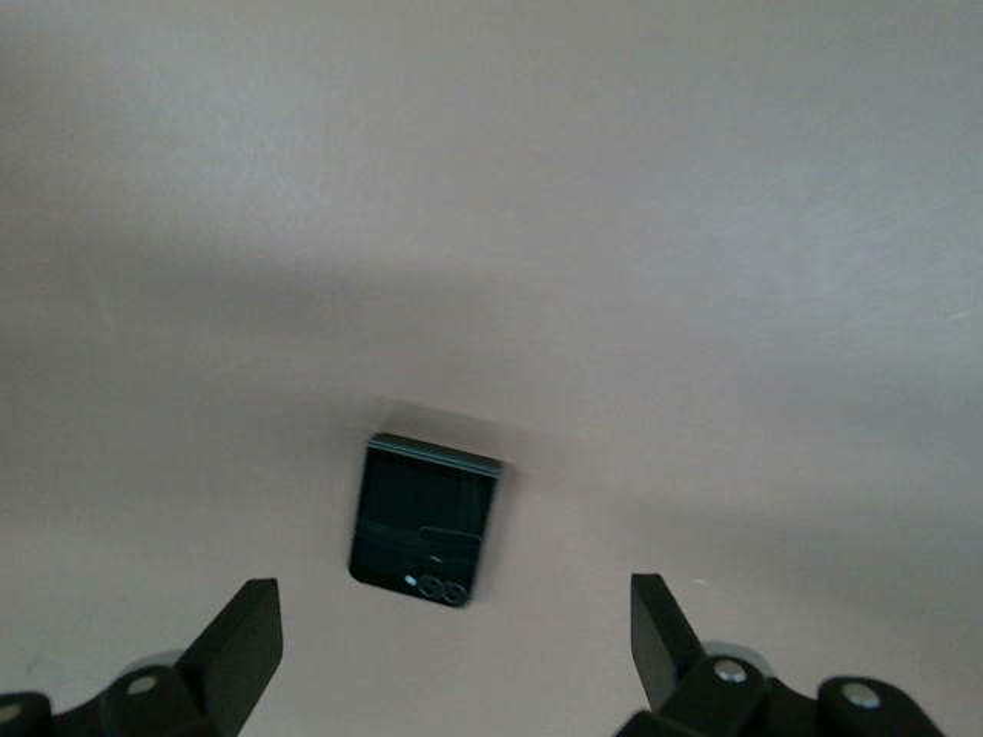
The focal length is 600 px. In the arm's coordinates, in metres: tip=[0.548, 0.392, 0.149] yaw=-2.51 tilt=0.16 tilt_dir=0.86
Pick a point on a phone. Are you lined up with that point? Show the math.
Phone: at (421, 521)
Where the gripper would land: (515, 440)
Error right in the picture ~ -0.048 m
Error up in the picture ~ -0.040 m
Picture right, in the arm's axes = (cos(yaw), sin(yaw)) = (cos(-2.51), sin(-2.51)) = (-0.807, -0.590)
Picture up, in the arm's axes = (-sin(yaw), cos(yaw)) = (0.590, -0.807)
Move = error right * picture right + error up * picture up = -0.048 * (-0.807, -0.590) + (-0.040) * (0.590, -0.807) = (0.015, 0.061) m
Goal = tip + move = (0.548, 0.392) + (0.015, 0.061) = (0.563, 0.453) m
Distance to move = sqrt(0.015**2 + 0.061**2) = 0.063 m
Lined up (within 0.02 m)? 0.063 >= 0.02, so no
